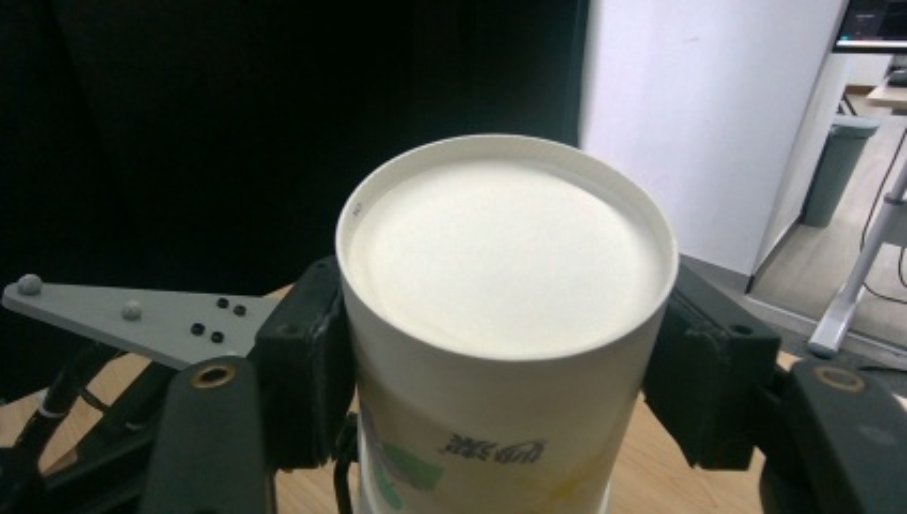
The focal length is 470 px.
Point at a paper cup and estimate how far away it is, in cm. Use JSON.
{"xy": [508, 247], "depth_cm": 7.9}
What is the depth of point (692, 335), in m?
0.07
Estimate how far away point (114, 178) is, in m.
0.99
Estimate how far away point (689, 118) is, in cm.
158.1
